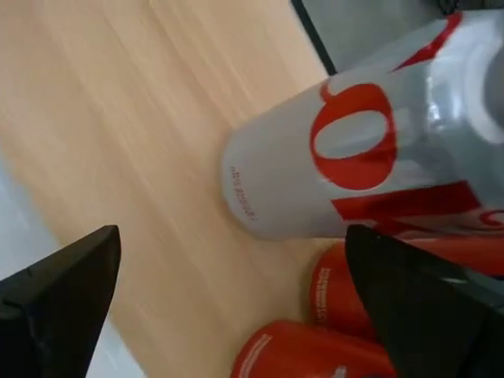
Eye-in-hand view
In the picture from the camera on the wrist, what's the up/down difference between the red can located at (291, 350) and the gripper's direction line?
Answer:
6.4 cm down
In the picture from the camera on the wrist, what's the up/down difference between the Diet Coke can located at (396, 151) and the gripper's direction line?
Answer:
3.2 cm up
Tell me how much farther the gripper must advance to line up with the red can located at (291, 350).
Answer:
2.0 cm
Where along the depth axis is the Diet Coke can located at (396, 151), counting from the camera?
Answer:
9.7 cm
